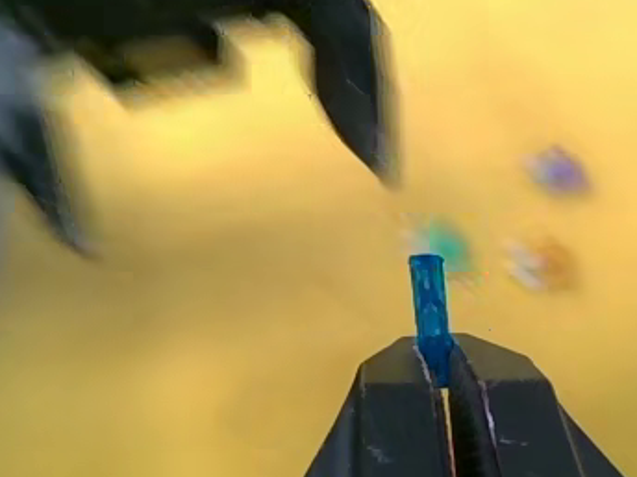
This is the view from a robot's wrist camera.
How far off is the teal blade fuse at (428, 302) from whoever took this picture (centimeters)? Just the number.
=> 10.2
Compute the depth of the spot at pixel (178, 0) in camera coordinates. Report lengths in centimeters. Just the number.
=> 18.9
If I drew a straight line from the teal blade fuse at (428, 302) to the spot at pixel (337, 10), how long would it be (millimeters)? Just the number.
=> 96
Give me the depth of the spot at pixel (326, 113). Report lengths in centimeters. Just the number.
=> 17.5
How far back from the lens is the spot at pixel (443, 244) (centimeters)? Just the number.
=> 29.2
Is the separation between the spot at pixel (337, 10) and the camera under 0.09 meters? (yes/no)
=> No.
